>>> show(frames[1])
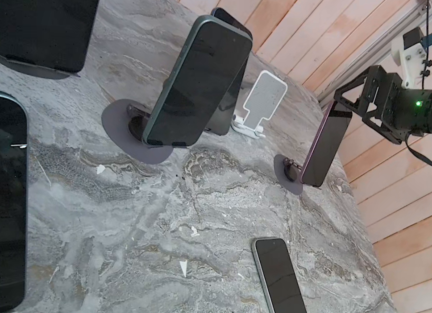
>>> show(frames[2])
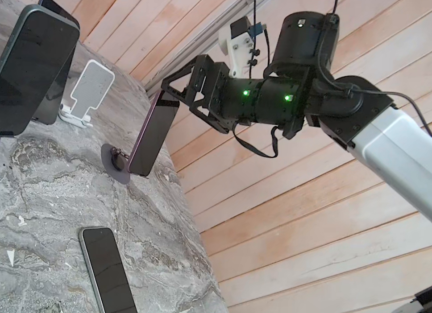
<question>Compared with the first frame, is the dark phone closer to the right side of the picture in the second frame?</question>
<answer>No.</answer>
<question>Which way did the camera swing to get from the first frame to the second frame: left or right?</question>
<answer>Right.</answer>
